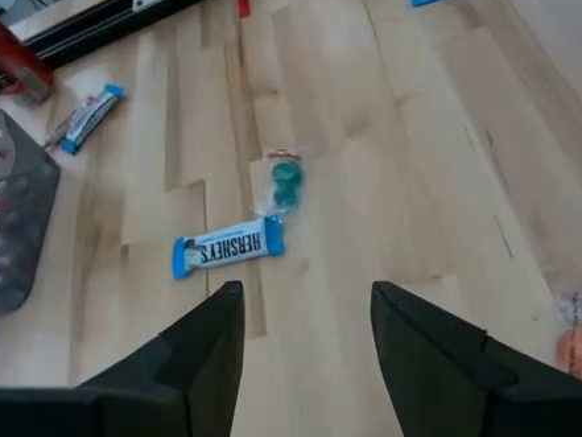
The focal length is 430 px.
> Pixel (338, 100) is it farther from camera than pixel (297, 244)? Yes or no?
Yes.
> Depth estimate for pixel (206, 288), please.
33.2 cm.
> If I'm looking through this camera, how far away is pixel (521, 94)?
32.3 cm.
> Where along the depth axis is pixel (48, 37), counting from the camera?
59.0 cm.
> pixel (391, 372) vs pixel (560, 292), which is further away
Pixel (560, 292).
